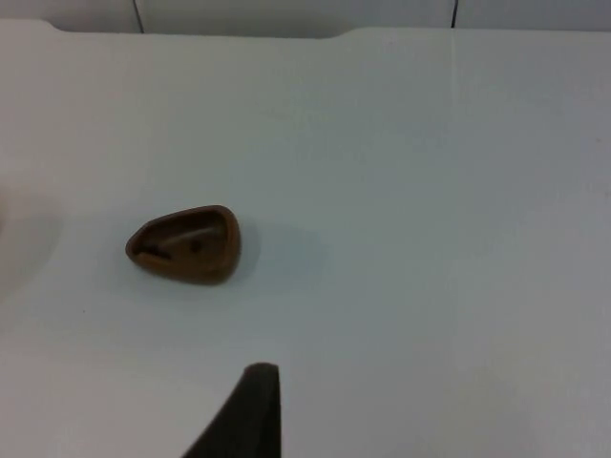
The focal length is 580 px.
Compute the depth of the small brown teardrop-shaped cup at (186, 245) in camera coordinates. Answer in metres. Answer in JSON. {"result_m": 0.499}
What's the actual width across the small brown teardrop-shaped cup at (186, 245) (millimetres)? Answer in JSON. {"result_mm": 62}
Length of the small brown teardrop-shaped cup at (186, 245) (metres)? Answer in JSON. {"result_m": 0.097}
